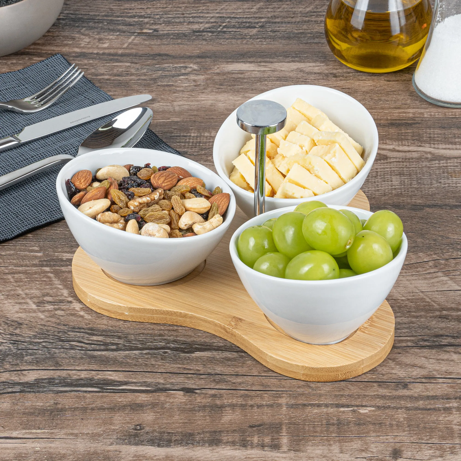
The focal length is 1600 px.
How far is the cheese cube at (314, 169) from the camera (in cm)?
111.1
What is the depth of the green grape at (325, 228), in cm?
101.4
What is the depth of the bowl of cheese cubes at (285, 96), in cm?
113.2
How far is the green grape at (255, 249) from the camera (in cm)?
104.0
